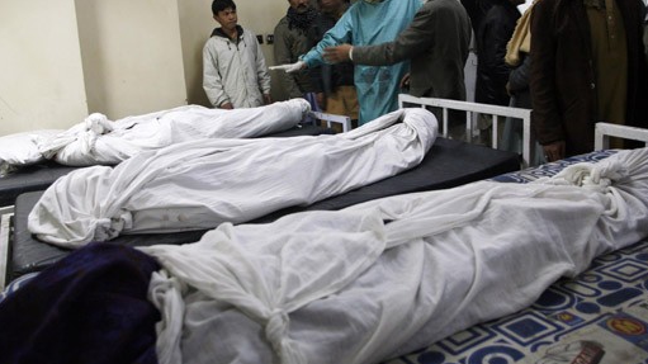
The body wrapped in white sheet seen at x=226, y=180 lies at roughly 240 cm from the camera.
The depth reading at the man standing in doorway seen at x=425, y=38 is 319 cm.
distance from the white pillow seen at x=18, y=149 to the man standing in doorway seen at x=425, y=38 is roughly 190 cm
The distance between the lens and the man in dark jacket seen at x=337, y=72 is 434 cm.
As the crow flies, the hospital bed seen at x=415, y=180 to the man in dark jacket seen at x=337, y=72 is 188 cm.
